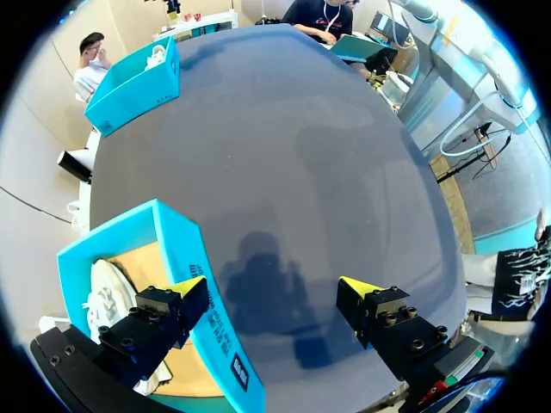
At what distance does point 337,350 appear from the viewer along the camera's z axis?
260 mm

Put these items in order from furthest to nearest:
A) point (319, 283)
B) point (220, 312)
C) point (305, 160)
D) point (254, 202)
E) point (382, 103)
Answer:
point (382, 103) > point (305, 160) > point (254, 202) > point (319, 283) > point (220, 312)

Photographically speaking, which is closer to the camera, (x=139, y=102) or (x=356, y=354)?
(x=356, y=354)

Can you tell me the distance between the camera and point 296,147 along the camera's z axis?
0.374m

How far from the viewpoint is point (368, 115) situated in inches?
16.71

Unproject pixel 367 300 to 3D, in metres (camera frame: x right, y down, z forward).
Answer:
(0.045, 0.044, 0.072)

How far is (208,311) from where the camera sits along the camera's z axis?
20.6cm

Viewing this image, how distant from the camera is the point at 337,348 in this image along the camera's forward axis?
262mm

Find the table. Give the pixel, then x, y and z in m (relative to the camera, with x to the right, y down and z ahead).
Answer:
(259, 258), at (-0.025, 0.083, 0.307)

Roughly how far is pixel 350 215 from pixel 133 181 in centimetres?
49.0

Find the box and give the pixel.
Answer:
(176, 249)

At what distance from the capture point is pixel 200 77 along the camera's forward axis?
44.5 centimetres

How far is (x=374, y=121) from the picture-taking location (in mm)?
419

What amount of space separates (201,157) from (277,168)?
16.4cm

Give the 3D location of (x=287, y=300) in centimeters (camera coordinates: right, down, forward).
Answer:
(2.3, 15.6, 28.8)

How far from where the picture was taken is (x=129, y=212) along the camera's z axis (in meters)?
0.175

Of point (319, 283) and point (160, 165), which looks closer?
point (319, 283)

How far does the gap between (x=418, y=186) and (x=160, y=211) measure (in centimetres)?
55.5

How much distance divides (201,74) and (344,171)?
0.553 m
